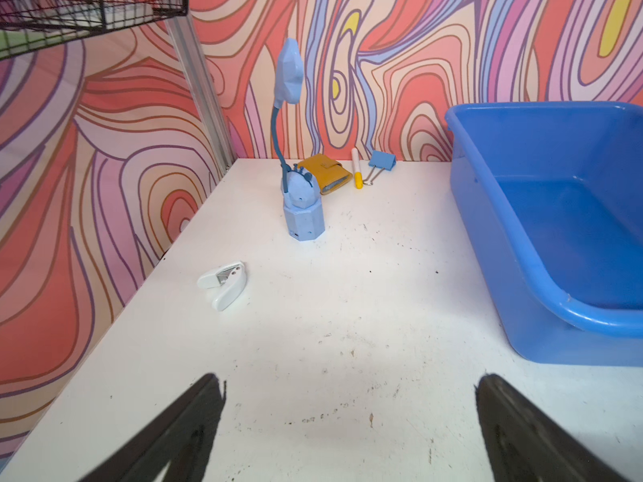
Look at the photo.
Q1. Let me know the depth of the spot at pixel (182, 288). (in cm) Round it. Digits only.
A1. 39

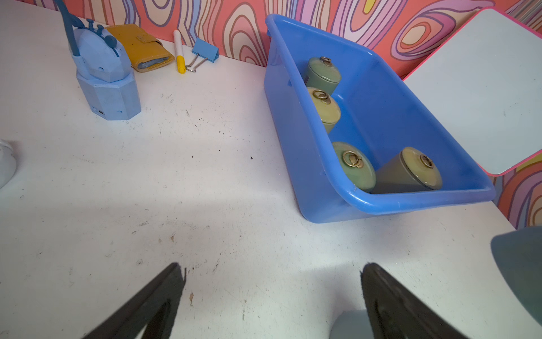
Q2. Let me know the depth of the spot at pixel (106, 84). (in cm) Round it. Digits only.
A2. 23

